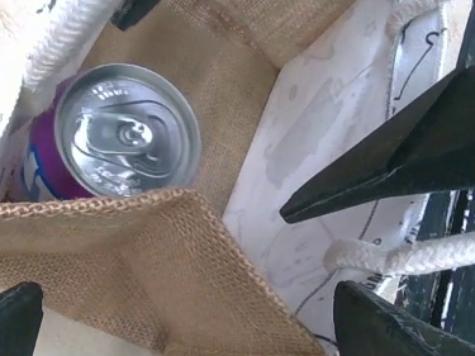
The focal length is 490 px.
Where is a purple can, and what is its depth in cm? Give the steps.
Pixel: (115, 133)
Opposite edges: (30, 135), (198, 125)
Apparent size = √((198 − 30)² + (135 − 125)²) = 168 px
True size ≈ 6.1 cm
Depth = focal length × true size / apparent size = 490 × 6.1 / 168 = 17.8 cm
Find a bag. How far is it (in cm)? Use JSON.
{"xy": [147, 269], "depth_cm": 21.5}
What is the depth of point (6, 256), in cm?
23.5
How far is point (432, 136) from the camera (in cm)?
12.5
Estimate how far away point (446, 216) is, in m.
0.38
